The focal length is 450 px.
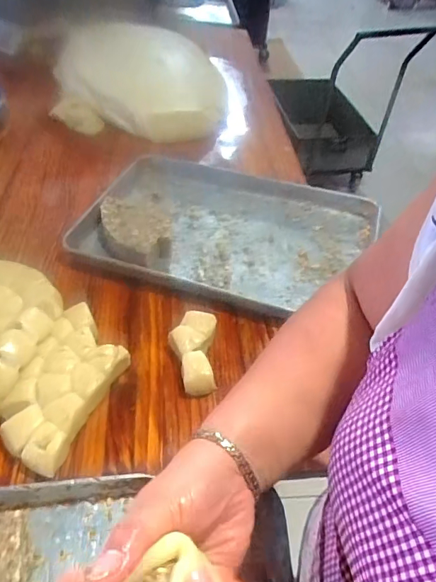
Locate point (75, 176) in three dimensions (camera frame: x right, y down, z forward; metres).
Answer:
(-0.384, -0.308, 1.205)

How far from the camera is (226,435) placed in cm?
32.9

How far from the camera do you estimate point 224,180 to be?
1.108 m

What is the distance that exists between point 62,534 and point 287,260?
2.069ft

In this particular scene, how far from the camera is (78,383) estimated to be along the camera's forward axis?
66.8 centimetres

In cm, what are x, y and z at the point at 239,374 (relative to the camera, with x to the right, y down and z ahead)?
(3.6, 13.9, 74.8)

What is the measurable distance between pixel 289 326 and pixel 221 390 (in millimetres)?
344

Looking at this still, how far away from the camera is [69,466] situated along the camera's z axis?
2.056 feet

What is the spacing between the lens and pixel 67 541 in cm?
58.5

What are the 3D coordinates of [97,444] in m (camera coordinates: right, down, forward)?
(-0.175, 0.222, 0.649)

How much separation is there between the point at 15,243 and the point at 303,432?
78.9 centimetres

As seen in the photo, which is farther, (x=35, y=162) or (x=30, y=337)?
(x=35, y=162)

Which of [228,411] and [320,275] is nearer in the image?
[228,411]

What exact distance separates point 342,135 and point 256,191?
136.1 cm

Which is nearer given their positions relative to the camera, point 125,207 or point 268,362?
point 268,362

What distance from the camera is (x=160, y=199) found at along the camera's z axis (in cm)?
108.9

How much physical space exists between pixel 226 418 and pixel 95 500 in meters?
0.391

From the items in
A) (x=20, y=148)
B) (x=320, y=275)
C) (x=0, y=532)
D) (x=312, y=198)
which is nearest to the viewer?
(x=0, y=532)

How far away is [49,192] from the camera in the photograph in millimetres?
1174

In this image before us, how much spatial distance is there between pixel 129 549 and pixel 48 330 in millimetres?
563

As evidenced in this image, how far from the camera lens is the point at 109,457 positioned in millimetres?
635

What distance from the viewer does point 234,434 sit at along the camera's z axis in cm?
33.0

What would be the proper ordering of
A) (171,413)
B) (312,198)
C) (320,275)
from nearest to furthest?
(171,413), (320,275), (312,198)
